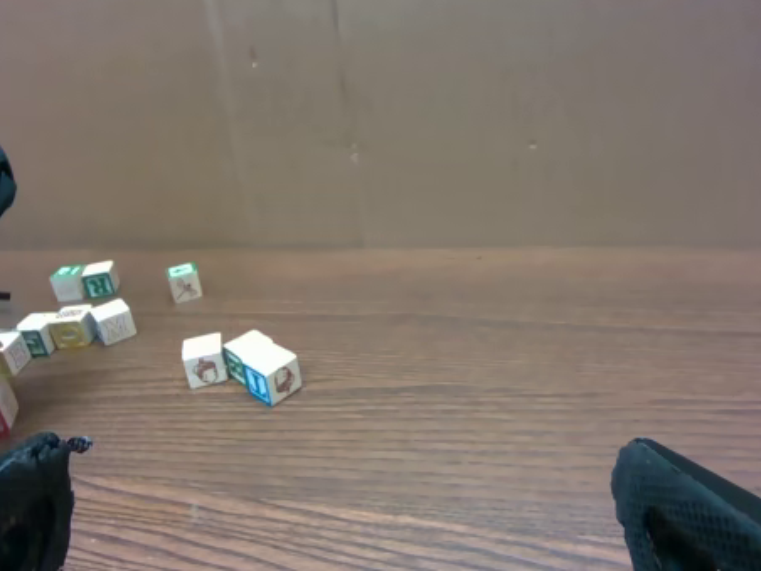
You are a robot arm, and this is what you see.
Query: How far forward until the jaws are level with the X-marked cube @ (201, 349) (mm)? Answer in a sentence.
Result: The axial distance from the jaws to the X-marked cube @ (201, 349) is 294 mm.
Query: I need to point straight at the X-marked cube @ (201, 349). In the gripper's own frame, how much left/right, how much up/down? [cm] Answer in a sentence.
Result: The gripper should go 12.4 cm to the left and 16.9 cm down.
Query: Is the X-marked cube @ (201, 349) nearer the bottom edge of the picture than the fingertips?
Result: No.
